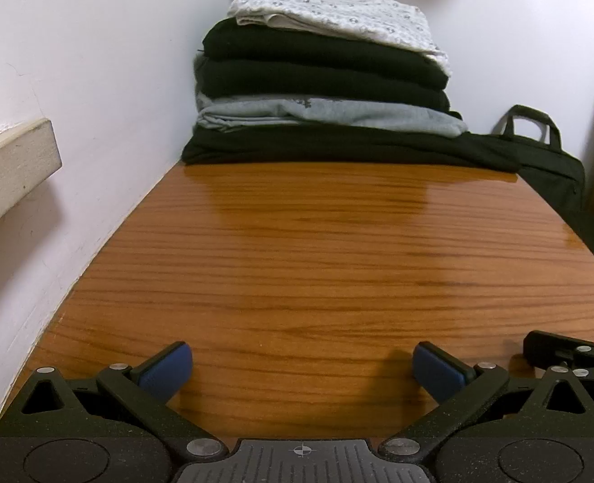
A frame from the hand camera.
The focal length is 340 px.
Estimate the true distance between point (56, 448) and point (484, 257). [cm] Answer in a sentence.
The segment joining point (56, 448) and point (484, 257) has a length of 26.3 cm.
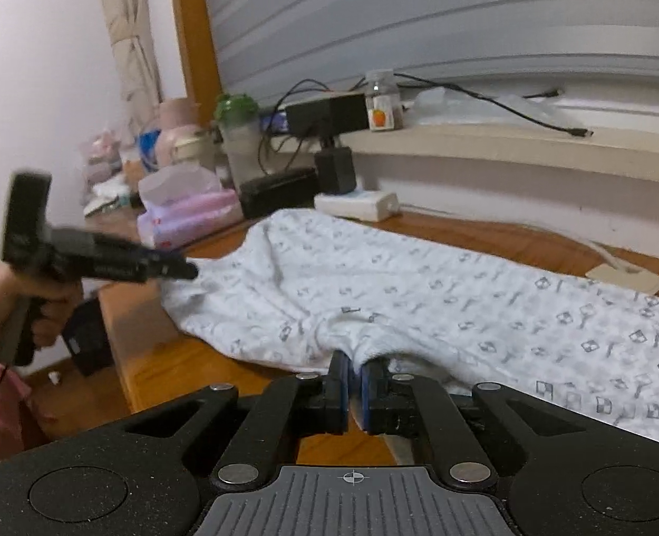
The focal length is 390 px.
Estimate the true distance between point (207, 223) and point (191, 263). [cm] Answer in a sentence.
The segment joining point (207, 223) and point (191, 263) has a length of 24.5 cm.
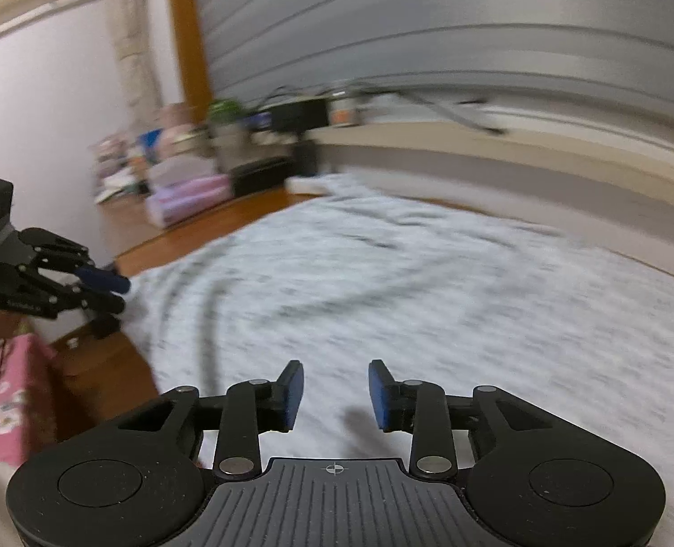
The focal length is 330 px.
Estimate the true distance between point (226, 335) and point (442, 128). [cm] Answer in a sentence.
The segment joining point (226, 335) and point (442, 128) has a length of 37.9 cm.
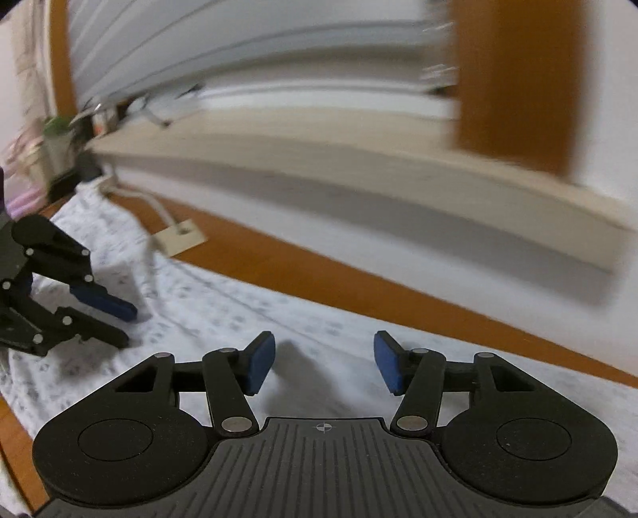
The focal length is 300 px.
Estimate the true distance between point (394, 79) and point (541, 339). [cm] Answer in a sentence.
The segment joining point (394, 79) and point (541, 339) has a length of 25.4 cm.
